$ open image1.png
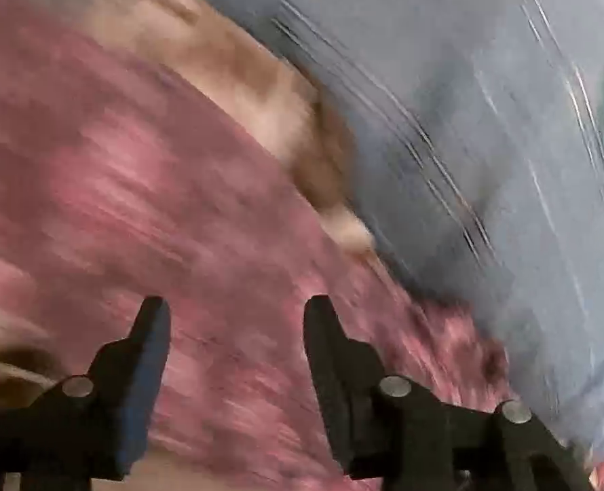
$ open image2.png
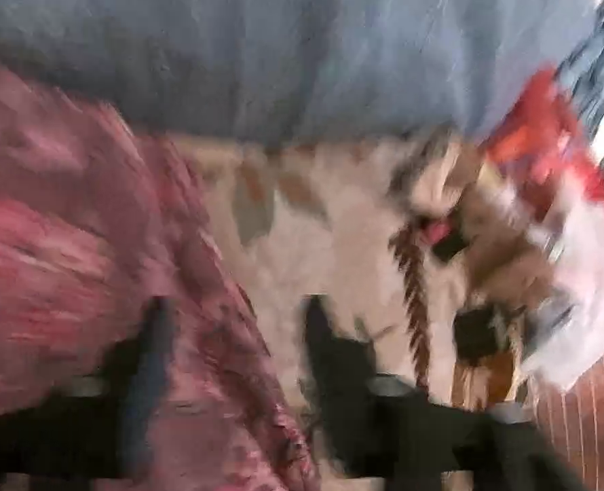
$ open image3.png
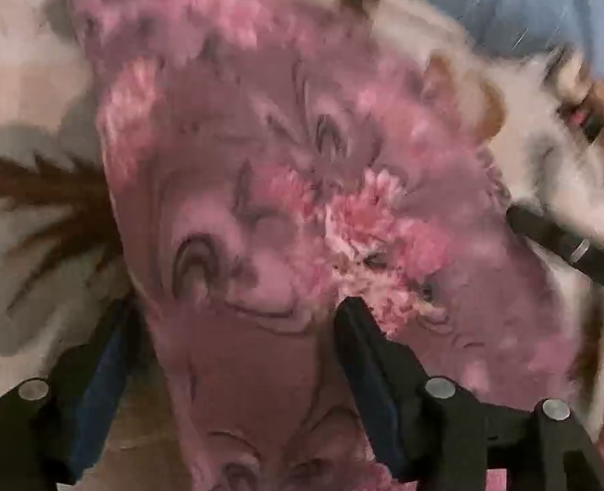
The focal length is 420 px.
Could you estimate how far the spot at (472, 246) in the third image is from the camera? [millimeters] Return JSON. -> {"value_mm": 172}
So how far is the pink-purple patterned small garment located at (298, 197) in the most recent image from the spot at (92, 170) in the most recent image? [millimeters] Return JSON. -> {"value_mm": 77}
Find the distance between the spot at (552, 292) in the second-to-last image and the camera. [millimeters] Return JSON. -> {"value_mm": 458}
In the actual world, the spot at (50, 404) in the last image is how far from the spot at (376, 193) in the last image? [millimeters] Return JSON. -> {"value_mm": 122}
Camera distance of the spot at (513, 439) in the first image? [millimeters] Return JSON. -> {"value_mm": 69}
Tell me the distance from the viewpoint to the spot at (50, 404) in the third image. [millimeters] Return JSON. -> {"value_mm": 67}
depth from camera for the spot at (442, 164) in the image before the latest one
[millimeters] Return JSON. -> {"value_mm": 395}
